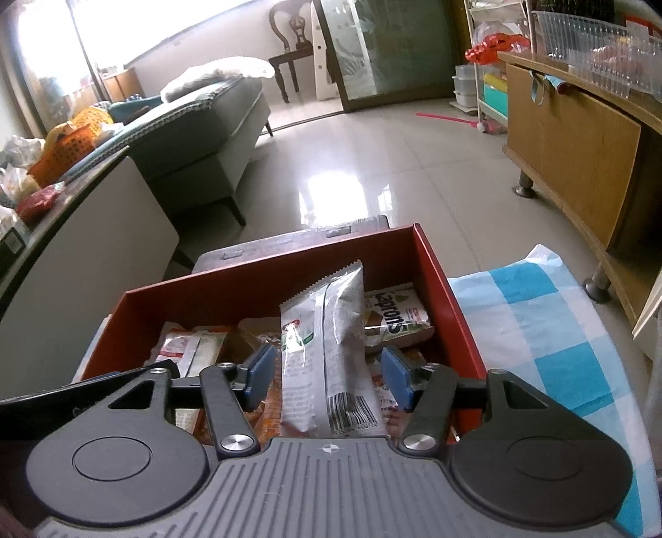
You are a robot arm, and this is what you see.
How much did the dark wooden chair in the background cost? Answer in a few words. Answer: Can't tell from the photo.
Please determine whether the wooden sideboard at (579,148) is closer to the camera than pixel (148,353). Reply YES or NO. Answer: NO.
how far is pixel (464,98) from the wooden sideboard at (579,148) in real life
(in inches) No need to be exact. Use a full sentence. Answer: The estimated distance from pixel (464,98) to the wooden sideboard at (579,148) is 40 inches.
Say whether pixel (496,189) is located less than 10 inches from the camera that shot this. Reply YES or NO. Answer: NO.
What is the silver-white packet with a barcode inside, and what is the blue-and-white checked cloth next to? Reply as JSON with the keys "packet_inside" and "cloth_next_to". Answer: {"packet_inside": "red box", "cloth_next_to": "red box"}
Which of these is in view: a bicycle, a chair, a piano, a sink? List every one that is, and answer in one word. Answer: Chair
